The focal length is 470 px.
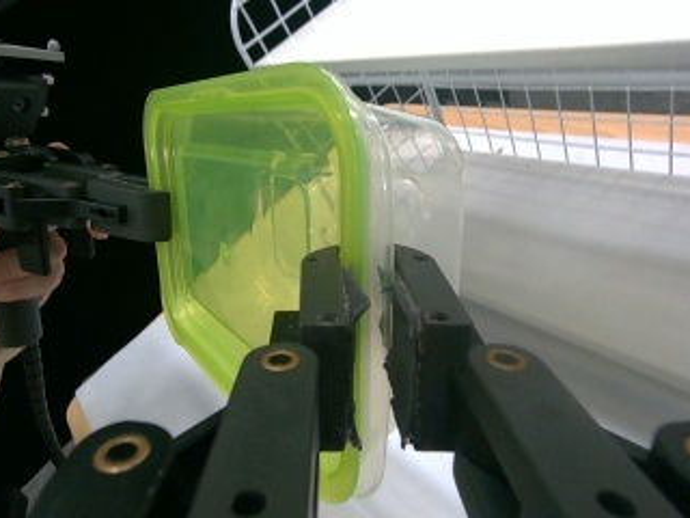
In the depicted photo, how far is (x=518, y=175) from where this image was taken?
42.2cm

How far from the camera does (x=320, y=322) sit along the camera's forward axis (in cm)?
7.6

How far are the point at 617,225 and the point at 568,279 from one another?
0.06 metres

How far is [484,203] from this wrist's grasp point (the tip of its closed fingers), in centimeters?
33.1

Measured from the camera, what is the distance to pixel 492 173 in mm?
439

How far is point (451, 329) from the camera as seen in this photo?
2.92 inches

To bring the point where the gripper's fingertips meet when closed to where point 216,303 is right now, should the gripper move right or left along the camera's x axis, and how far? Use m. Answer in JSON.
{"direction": "left", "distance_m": 0.065}

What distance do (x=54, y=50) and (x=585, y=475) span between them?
28.4 cm

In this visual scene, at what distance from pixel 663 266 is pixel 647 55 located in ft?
0.66

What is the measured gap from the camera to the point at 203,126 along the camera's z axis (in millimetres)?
193

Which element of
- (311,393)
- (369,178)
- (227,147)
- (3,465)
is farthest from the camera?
(3,465)

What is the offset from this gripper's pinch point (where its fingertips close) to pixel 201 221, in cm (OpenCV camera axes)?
(-7.0, -2.4, 10.0)

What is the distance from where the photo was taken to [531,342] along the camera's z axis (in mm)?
322

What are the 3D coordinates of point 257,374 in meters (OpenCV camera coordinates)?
(-0.012, 0.016, 0.066)

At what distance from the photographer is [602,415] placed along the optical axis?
0.899 ft

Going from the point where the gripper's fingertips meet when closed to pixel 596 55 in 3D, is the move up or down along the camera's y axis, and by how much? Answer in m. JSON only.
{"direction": "up", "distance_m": 0.075}

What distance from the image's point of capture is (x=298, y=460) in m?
0.05

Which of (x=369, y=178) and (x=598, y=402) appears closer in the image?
(x=369, y=178)

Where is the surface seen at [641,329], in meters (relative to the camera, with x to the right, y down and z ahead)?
(0.175, 0.041, 0.283)

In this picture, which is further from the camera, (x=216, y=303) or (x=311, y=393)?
(x=216, y=303)

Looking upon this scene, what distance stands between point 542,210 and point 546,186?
0.03 m

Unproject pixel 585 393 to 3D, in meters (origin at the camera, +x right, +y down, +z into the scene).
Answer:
(0.143, 0.081, 0.286)

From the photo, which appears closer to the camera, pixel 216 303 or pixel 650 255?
pixel 216 303

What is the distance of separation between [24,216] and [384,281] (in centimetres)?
17.4

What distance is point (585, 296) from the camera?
1.029 feet

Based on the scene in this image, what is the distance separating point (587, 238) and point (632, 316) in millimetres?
73

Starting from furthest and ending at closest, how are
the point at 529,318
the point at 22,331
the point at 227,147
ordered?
the point at 529,318, the point at 22,331, the point at 227,147
